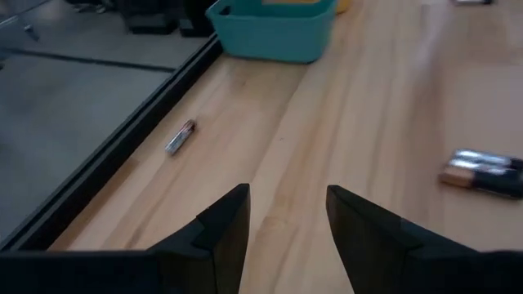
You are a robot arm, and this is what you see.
Q: Which side of the image centre has room free of the small red-banded battery at <178, 140>, right or left?
A: Right
Q: A crop window starts centred on the image; to move it farther from the small red-banded battery at <178, 140>, should it slide right or left?
A: Right
Q: Sliding the camera sideways to get the Duracell battery at <498, 180> out of the shot quickest, which way should it move, left or right?
A: Left
Q: After a horizontal flip (left swapped with right), which half of the image would the Duracell battery at <498, 180> be in, right or left?
A: Left
